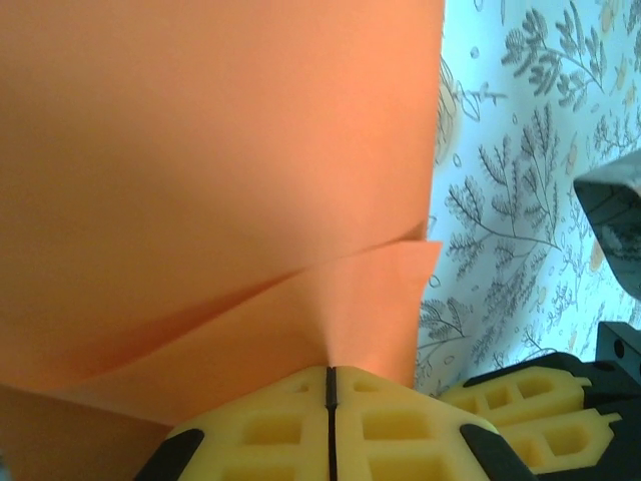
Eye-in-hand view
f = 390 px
what's the gap in depth from the point at (276, 221) to the point at (494, 100)
Something like 4.8 centimetres.
Check the photo: how much farther is the point at (382, 365) than the point at (91, 57)?
Roughly 5.7 centimetres.
Estimate how far from the lens the point at (405, 391) is.
7.6 centimetres from the camera.
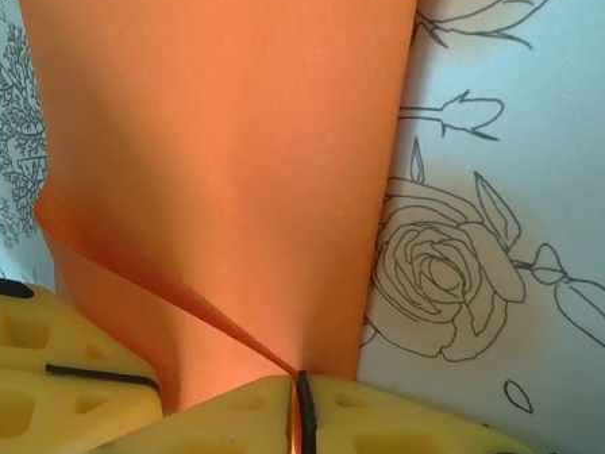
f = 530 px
Estimate how far from the lens the point at (471, 177) is.
6.6 centimetres from the camera.
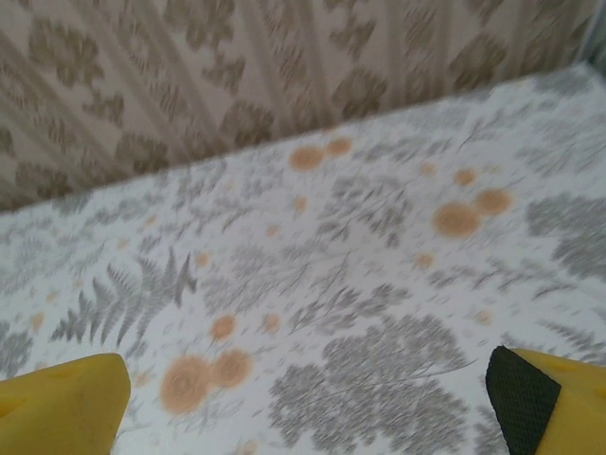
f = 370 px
Estimate how far from the lens the point at (241, 36) is.
36.9 centimetres from the camera.
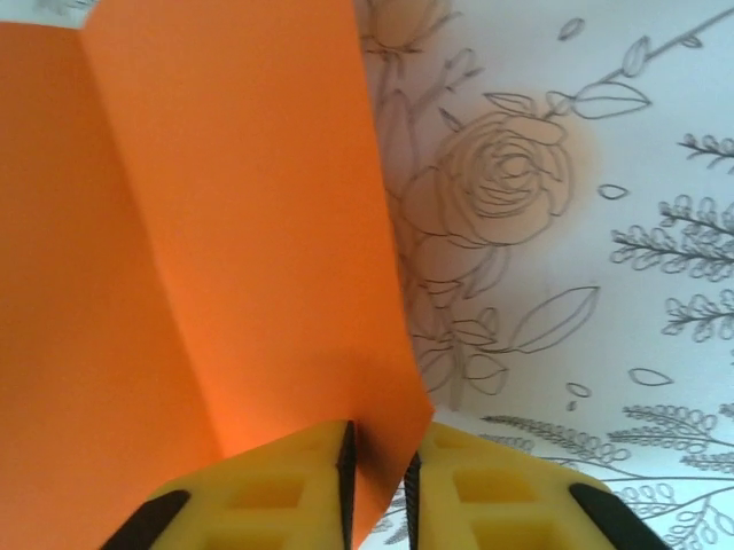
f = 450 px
Estimate how far from the lens the point at (207, 446) is.
13.2 centimetres from the camera.
